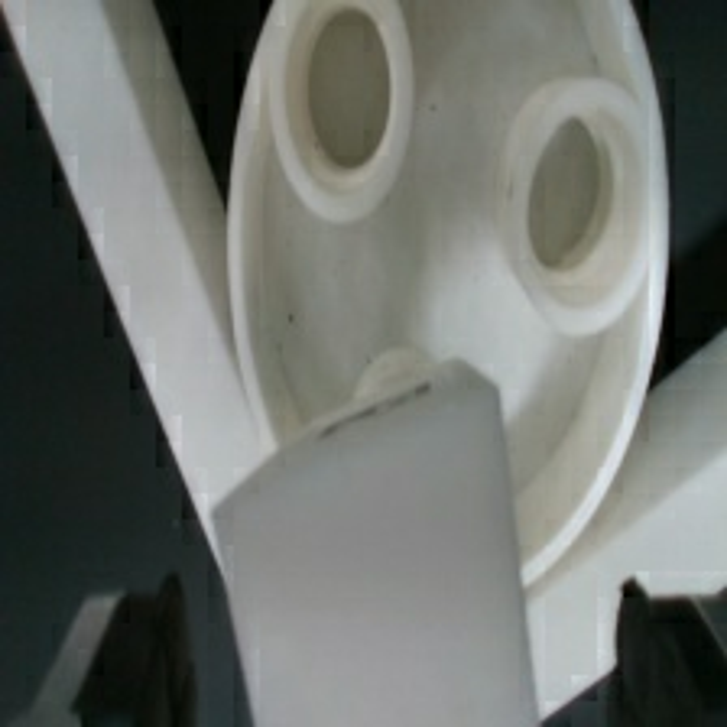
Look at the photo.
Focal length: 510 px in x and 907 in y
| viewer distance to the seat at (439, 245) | 14.1 centimeters |
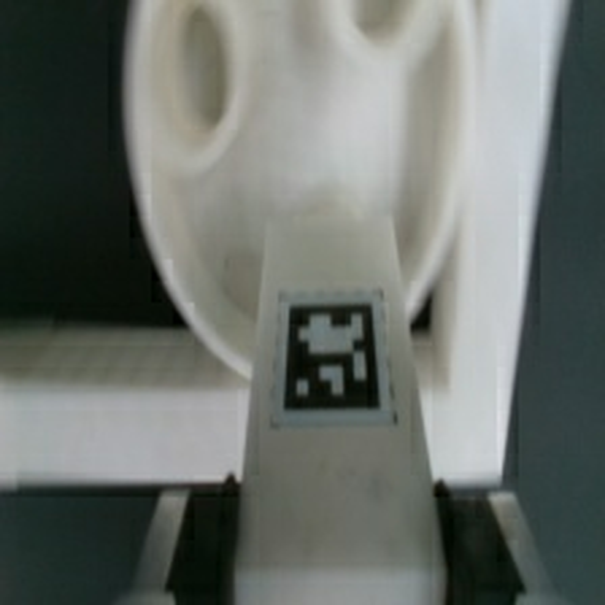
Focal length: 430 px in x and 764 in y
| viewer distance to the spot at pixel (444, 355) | 14.8 centimeters |
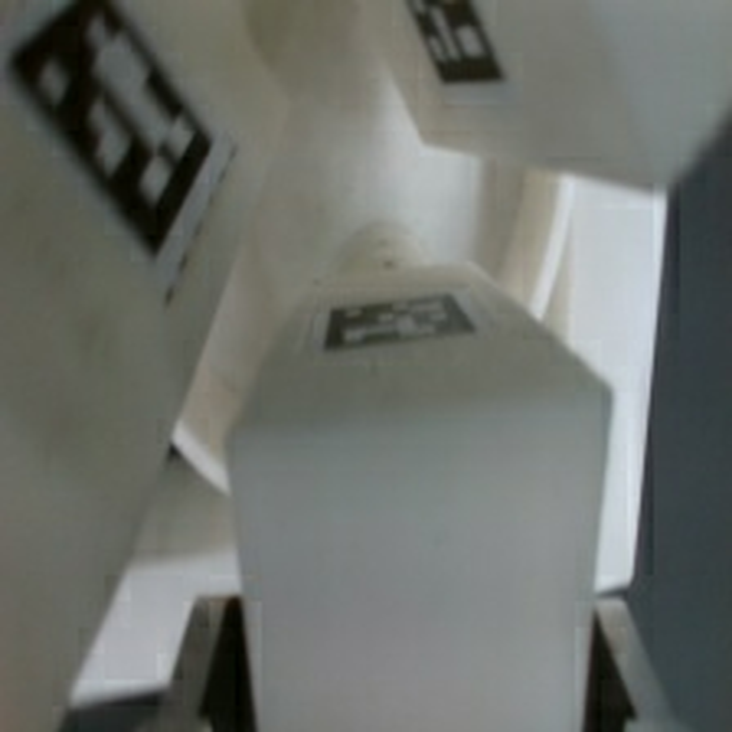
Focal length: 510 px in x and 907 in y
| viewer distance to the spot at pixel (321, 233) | 13.0 centimeters |
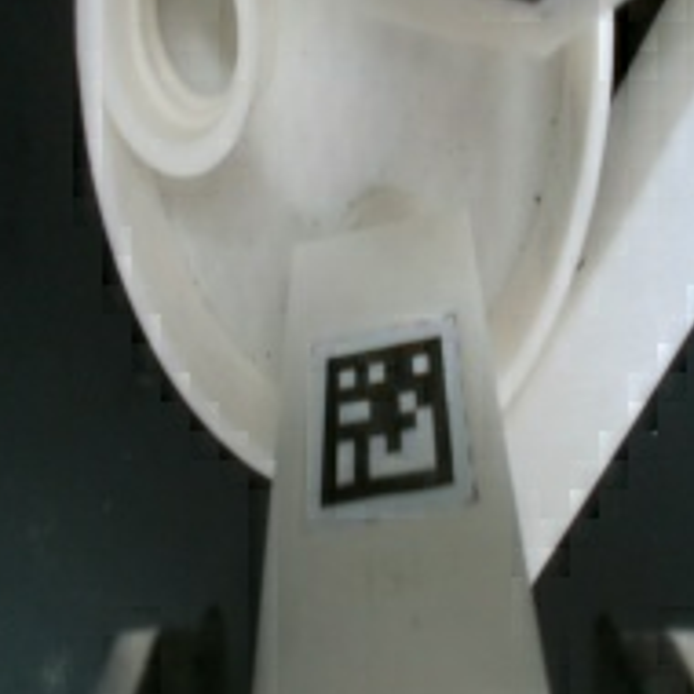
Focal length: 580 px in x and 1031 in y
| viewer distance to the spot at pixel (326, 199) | 13.6 centimeters |
